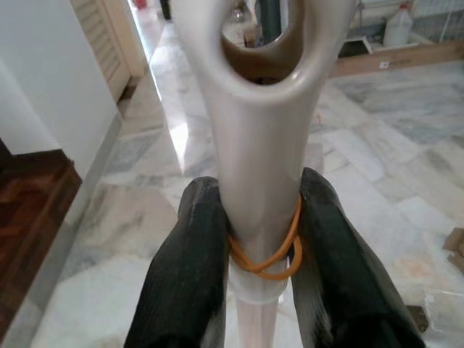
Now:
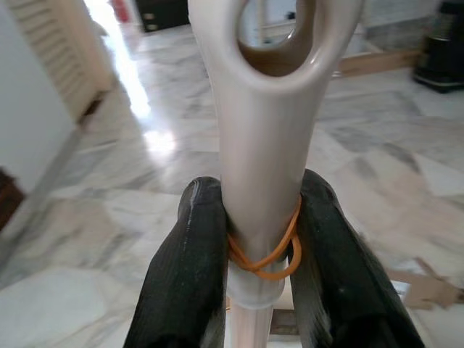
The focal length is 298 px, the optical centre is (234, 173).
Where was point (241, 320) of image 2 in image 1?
moved
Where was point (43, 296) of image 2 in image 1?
[117, 286]
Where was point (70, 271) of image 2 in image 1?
[141, 260]
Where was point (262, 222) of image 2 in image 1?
moved
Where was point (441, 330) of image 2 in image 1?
out of view
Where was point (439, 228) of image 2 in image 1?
out of view
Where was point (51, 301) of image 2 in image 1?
[126, 290]
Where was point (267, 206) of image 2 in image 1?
moved
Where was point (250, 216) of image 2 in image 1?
moved
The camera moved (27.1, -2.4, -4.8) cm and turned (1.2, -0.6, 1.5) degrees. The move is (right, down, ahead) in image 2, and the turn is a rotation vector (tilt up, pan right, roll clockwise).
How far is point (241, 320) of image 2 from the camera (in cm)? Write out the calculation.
Same point in image 1: it moved, so can't triangulate
Depth by eye ≈ 12.1 cm
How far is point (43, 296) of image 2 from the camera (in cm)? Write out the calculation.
Same point in image 1: (117, 286)
Lens distortion: small
Without the rotation = (117, 286) rotated by (-1.2, 0.6, -1.5) degrees = (123, 296)
Disparity in x = 123 − 43 = 80 px
Pixels from centre = 123 − 234 = -111 px
Depth = (focal length × move right − pixels from centre × move ahead) / disparity = (298 × 27.1 − (-111) × (-4.8)) / 80 = (8075.8 − 532.8) / 80 = 7543 / 80 = 94.3 cm
